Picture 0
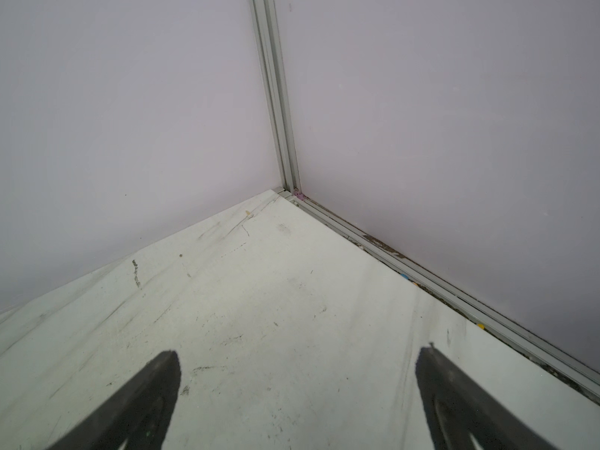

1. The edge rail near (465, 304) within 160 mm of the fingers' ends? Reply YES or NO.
NO
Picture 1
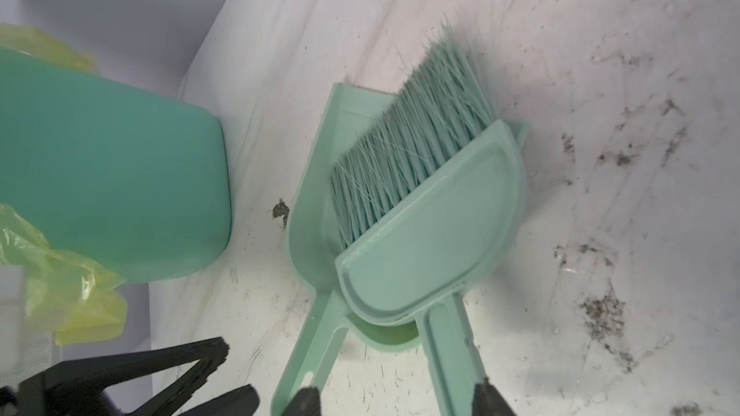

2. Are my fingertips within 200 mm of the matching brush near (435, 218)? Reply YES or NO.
YES
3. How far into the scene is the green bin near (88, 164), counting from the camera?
About 279 mm
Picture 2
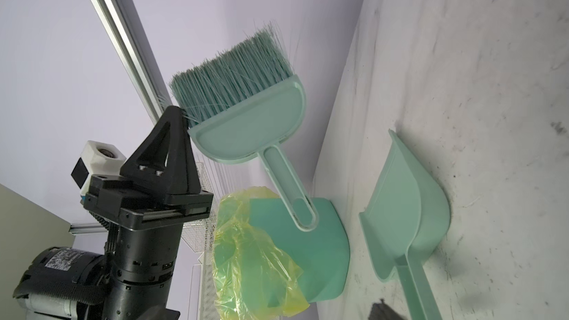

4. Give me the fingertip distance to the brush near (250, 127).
About 166 mm
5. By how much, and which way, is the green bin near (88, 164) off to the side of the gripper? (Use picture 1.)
Left 261 mm
